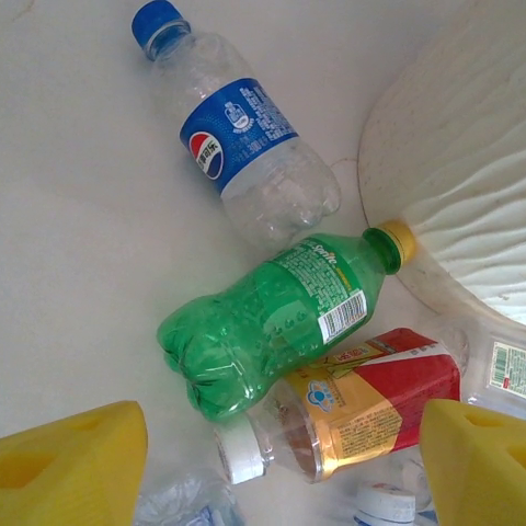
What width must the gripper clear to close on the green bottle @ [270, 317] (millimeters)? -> about 56 millimeters
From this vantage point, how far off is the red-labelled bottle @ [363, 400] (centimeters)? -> about 21.7 centimeters
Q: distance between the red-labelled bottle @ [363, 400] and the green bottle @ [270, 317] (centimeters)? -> about 6.4 centimeters
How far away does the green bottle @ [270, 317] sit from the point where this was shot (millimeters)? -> about 209 millimeters
